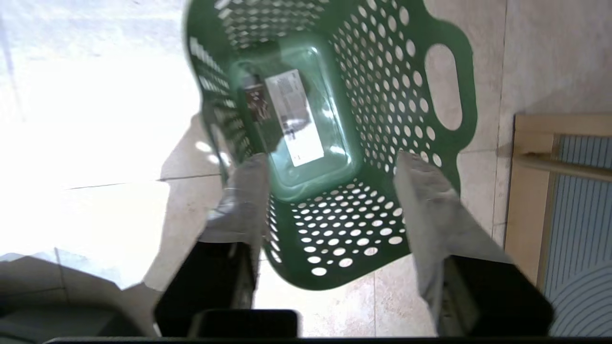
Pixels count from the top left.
Looking at this photo, what's the depth of the surface at x=299, y=303 in mm? Reply in plain English. -> Relative to the camera, the surface at x=299, y=303 sits at a depth of 744 mm.
How far is the surface at x=126, y=178 to the green laundry basket at pixel x=344, y=157 in mm? Reply in plain English. -> The direct distance between the surface at x=126, y=178 and the green laundry basket at pixel x=344, y=157 works out to 468 mm.
In terms of depth, which comes first from the camera: the surface at x=182, y=114 or the surface at x=283, y=301? Reply in plain English. -> The surface at x=182, y=114 and the surface at x=283, y=301 differ in depth, and the closer of them is the surface at x=182, y=114.
Using depth, how far is the surface at x=545, y=66 from the surface at x=274, y=80 in mm? Reply in plain English. -> The vector from the surface at x=545, y=66 to the surface at x=274, y=80 has a length of 707 mm.
